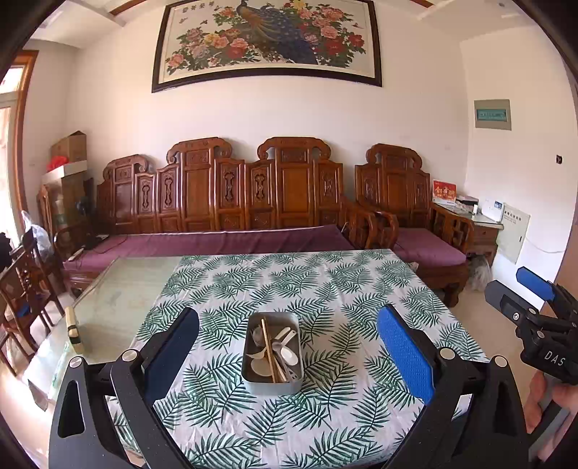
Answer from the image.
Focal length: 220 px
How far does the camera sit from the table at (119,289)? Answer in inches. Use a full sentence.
From the viewpoint of this photo, the table at (119,289) is 26.2 inches away.
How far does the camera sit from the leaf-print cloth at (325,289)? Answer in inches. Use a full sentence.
From the viewpoint of this photo, the leaf-print cloth at (325,289) is 28.4 inches away.
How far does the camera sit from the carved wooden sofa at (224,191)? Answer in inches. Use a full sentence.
From the viewpoint of this photo, the carved wooden sofa at (224,191) is 59.2 inches away.
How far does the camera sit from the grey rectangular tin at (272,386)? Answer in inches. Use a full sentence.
From the viewpoint of this photo, the grey rectangular tin at (272,386) is 14.0 inches away.
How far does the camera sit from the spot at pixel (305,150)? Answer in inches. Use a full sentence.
From the viewpoint of this photo, the spot at pixel (305,150) is 58.0 inches away.
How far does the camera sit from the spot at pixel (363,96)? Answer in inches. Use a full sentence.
From the viewpoint of this photo, the spot at pixel (363,96) is 53.2 inches away.
